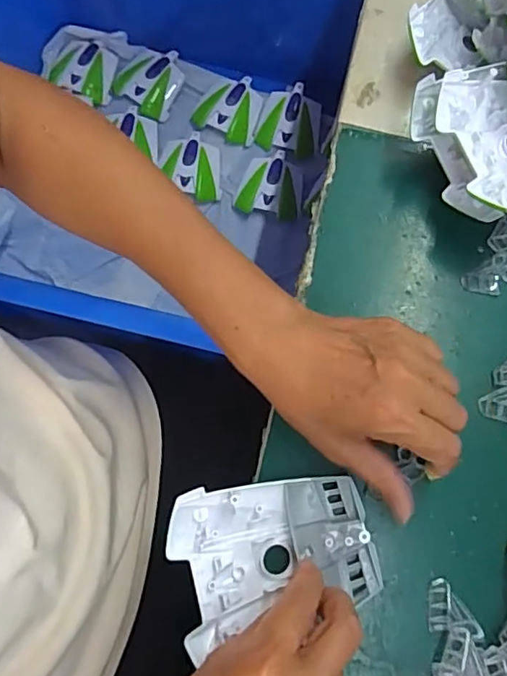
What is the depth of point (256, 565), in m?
0.299
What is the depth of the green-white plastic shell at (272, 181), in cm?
79.3
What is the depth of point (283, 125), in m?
0.811
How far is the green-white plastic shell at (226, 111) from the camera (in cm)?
82.3
